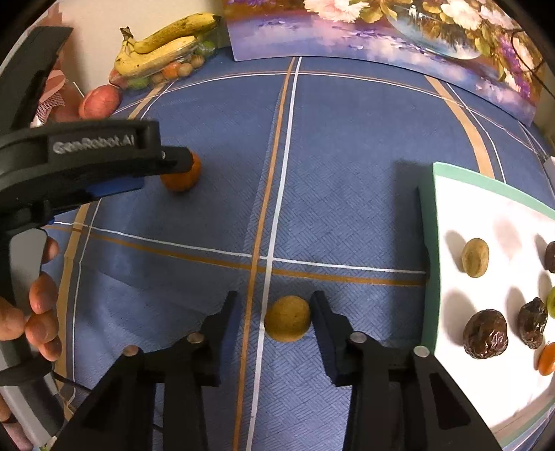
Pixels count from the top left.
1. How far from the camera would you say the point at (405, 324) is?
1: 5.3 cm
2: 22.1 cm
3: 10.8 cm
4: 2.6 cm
3: 10.8 cm
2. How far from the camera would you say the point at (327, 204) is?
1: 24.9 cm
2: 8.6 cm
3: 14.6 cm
3: 14.6 cm
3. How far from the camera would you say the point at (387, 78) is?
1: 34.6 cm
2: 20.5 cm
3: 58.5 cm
2: 20.5 cm
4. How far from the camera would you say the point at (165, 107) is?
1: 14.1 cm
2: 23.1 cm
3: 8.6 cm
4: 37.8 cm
2: 23.1 cm
